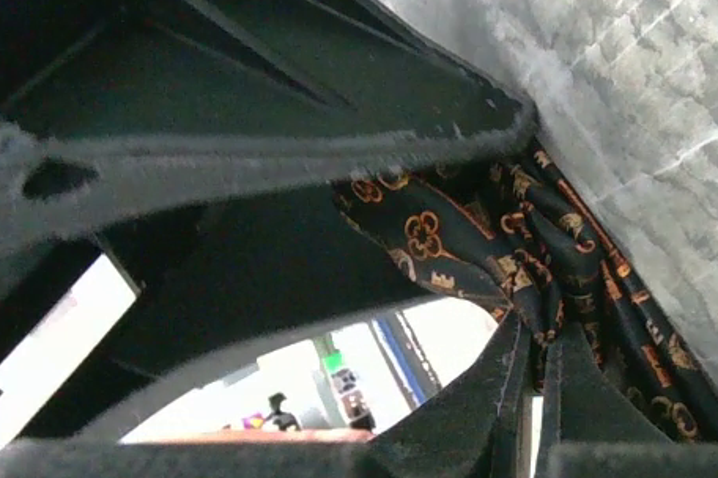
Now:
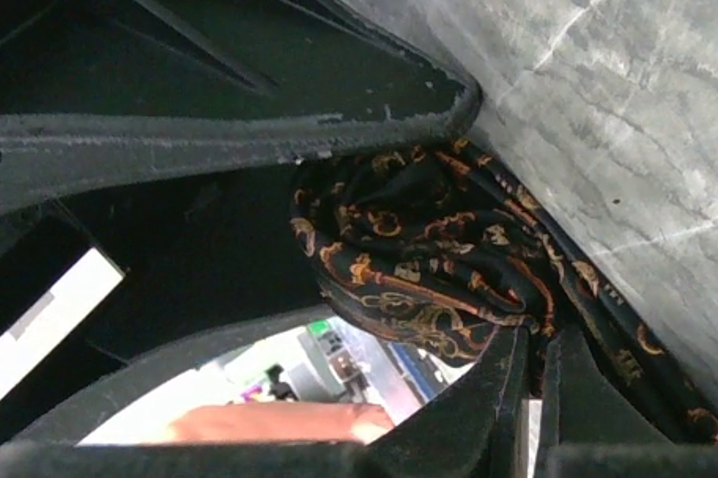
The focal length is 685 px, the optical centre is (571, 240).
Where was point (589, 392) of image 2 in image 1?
on the gripper
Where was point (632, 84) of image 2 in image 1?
out of view
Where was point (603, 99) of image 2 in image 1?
out of view
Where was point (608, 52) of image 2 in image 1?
out of view
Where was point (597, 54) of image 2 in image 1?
out of view
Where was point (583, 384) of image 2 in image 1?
on the gripper
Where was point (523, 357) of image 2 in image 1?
on the gripper
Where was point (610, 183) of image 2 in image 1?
out of view
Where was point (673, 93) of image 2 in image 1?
out of view
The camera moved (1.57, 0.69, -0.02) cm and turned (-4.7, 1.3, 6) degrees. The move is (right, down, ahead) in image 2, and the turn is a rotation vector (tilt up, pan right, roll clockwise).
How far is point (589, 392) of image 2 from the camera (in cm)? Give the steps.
In image 1: it moves with the camera, so can't triangulate
Depth by eye ~ 9.7 cm
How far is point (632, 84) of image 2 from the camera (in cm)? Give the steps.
In image 1: out of view, so can't triangulate
Depth by eye ~ 9.4 cm
